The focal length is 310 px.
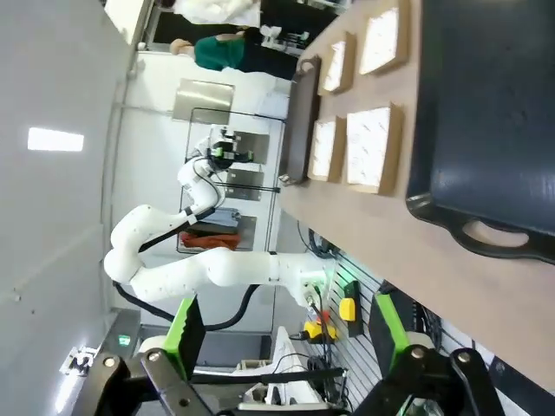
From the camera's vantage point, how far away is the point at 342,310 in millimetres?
816

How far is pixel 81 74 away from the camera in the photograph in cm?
253.8

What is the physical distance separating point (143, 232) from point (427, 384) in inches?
37.74

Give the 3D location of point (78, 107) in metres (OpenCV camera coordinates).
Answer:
(-2.087, -1.109, 2.631)

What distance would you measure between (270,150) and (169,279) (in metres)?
3.861

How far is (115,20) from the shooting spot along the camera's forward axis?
10.902 ft

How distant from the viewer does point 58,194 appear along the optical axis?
2.501m

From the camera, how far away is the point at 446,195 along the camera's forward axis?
335 millimetres

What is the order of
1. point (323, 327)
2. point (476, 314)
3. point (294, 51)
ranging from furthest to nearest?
point (294, 51), point (323, 327), point (476, 314)

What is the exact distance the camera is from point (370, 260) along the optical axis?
19.68 inches

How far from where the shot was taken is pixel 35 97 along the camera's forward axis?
181.0 centimetres

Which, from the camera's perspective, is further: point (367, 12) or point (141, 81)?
point (141, 81)

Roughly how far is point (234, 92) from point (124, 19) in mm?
1974

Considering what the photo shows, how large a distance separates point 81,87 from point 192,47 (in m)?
1.225

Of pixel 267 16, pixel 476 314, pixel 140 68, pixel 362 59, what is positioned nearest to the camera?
pixel 476 314

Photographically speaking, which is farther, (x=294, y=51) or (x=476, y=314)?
(x=294, y=51)

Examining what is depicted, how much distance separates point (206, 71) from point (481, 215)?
4.611m

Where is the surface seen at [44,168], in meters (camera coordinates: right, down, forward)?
(-2.081, -0.408, 2.193)

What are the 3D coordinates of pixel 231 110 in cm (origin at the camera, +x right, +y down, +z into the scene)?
(-73.0, -150.7, 433.2)

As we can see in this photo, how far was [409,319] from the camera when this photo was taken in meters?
0.537

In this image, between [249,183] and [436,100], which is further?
[249,183]

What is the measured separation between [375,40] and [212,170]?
62.4cm

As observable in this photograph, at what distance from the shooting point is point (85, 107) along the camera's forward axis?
9.193ft
